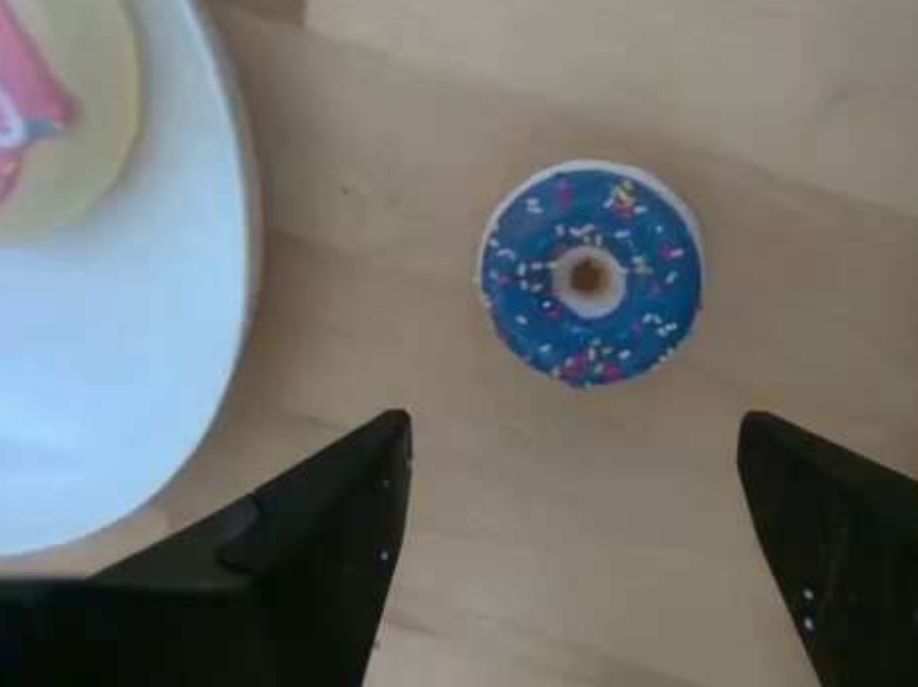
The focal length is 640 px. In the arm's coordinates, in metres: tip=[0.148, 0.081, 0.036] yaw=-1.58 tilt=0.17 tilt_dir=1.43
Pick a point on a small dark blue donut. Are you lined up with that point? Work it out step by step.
Small dark blue donut: at (589, 273)
Spot straight below the gripper: (604, 364)
Gap right in the image ≈ -0.004 m
Gap up in the image ≈ 0.018 m
Image right, in the arm's axes = (cos(yaw), sin(yaw)) = (cos(-1.58), sin(-1.58)) = (-0.009, -1.000)
Image up, in the arm's axes = (-sin(yaw), cos(yaw)) = (1.000, -0.009)
Move = gap right × image right + gap up × image up = -0.004 × (-0.009, -1.000) + 0.018 × (1.000, -0.009) = (0.018, 0.004) m
Goal = tip + move = (0.148, 0.081) + (0.018, 0.004) = (0.166, 0.085) m
Distance to move = √(0.018² + 0.004²) = 0.018 m
Lined up (within 0.02 m)? 0.018 < 0.02, so yes
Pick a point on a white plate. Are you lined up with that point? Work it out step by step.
White plate: at (74, 370)
Spot straight below the gripper: (604, 364)
Gap right in the image ≈ -0.143 m
Gap up in the image ≈ -0.015 m
Image right, in the arm's axes = (cos(yaw), sin(yaw)) = (cos(-1.58), sin(-1.58)) = (-0.009, -1.000)
Image up, in the arm's axes = (-sin(yaw), cos(yaw)) = (1.000, -0.009)
Move = gap right × image right + gap up × image up = -0.143 × (-0.009, -1.000) + (-0.015) × (1.000, -0.009) = (-0.014, 0.143) m
Goal = tip + move = (0.148, 0.081) + (-0.014, 0.143) = (0.134, 0.224) m
Distance to move = √((-0.014)² + 0.143²) = 0.144 m
Lined up (within 0.02 m)? 0.144 ≥ 0.02, so no
